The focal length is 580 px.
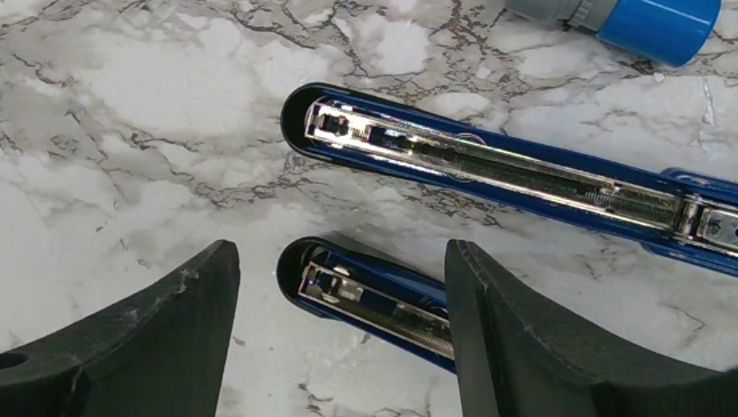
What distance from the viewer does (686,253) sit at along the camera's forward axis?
7.55 inches

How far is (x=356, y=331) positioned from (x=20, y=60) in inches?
7.52

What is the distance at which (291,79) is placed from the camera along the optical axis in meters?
0.233

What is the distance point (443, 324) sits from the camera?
0.206 metres

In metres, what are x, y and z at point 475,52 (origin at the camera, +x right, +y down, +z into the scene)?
(0.041, -0.060, 0.218)

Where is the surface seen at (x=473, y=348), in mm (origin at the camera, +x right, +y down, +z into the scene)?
(21, 28, 116)

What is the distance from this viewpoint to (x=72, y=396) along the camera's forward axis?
0.065 metres

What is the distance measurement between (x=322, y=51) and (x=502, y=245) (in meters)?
0.105

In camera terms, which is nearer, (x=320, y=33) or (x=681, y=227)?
(x=681, y=227)

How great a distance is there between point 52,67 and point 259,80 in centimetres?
9.7

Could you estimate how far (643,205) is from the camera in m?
0.191

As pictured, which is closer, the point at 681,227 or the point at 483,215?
the point at 681,227

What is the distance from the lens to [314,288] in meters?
0.212

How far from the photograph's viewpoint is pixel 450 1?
218 millimetres

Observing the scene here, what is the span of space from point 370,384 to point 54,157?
0.560ft

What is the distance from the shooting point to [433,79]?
22.3 cm

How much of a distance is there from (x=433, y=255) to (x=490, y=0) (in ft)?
0.331

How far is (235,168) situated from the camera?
9.51 inches

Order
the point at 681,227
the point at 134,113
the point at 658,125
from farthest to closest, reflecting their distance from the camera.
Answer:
1. the point at 134,113
2. the point at 658,125
3. the point at 681,227

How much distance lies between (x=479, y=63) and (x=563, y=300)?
9.7 cm

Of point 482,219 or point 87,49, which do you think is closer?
point 482,219

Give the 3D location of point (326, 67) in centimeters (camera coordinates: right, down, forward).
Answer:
(-1.7, -5.7, 23.0)

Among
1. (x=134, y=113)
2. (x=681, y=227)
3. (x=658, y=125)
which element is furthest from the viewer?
(x=134, y=113)
